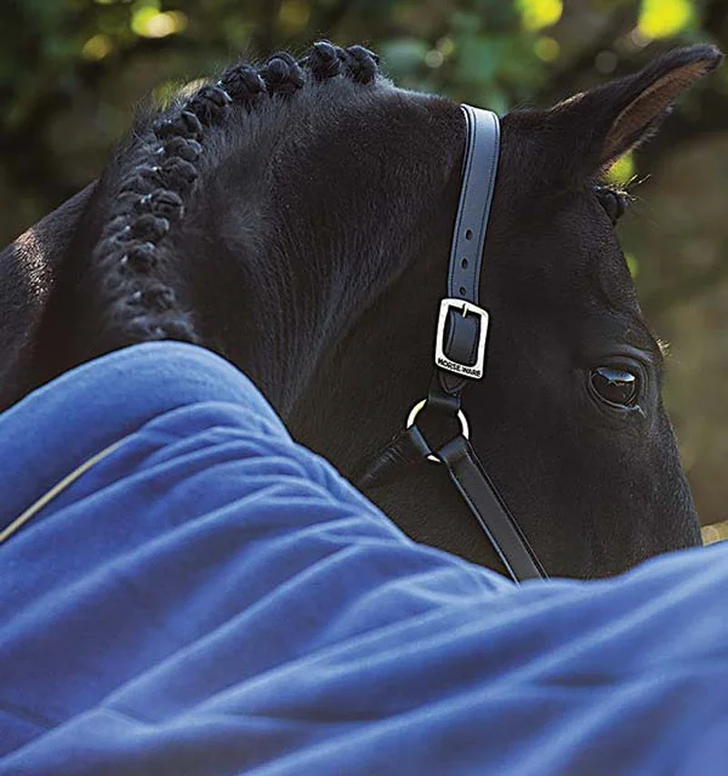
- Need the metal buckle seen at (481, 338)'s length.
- About 6 cm, I think.
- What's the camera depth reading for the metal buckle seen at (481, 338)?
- Around 173 cm.
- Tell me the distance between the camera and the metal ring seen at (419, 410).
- 174 cm, roughly.
